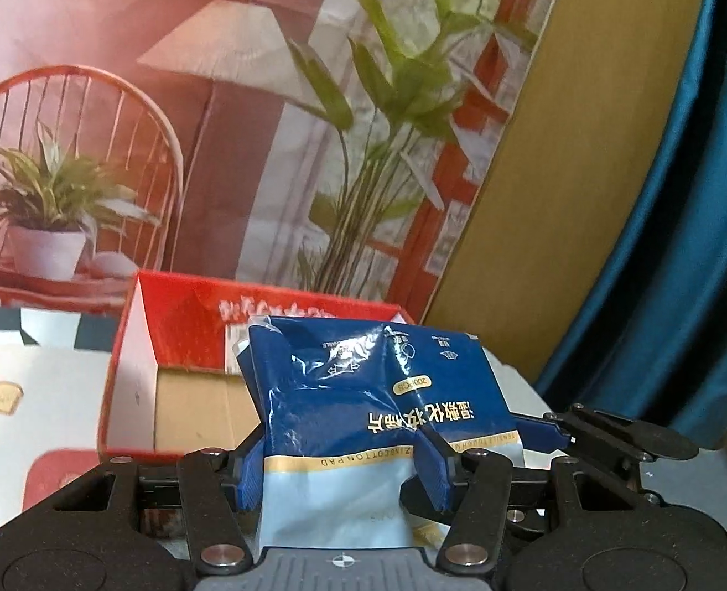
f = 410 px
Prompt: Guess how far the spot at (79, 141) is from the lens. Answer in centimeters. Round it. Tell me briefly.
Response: The spot at (79, 141) has a depth from the camera of 46 cm.

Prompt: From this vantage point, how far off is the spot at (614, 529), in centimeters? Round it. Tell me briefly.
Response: From the viewpoint of this photo, the spot at (614, 529) is 6 cm away.

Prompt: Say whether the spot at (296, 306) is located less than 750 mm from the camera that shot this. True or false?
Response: true

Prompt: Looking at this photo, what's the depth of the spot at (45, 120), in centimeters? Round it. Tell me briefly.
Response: The distance between the lens and the spot at (45, 120) is 42 cm.

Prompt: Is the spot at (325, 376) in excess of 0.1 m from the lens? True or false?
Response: true

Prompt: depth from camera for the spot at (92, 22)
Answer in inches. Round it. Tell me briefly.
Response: In this image, the depth of the spot at (92, 22) is roughly 15 in.

